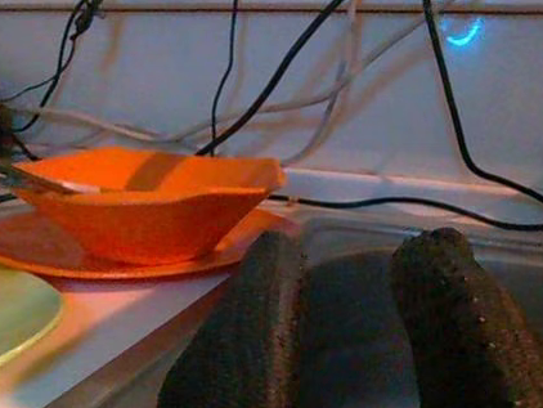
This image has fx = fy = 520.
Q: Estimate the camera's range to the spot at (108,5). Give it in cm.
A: 57.4
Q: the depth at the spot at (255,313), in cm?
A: 7.2
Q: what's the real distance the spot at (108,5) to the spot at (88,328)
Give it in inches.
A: 16.7
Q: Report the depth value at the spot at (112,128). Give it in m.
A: 0.598
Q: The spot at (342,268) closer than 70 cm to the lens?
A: yep
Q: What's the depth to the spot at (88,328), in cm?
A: 25.9
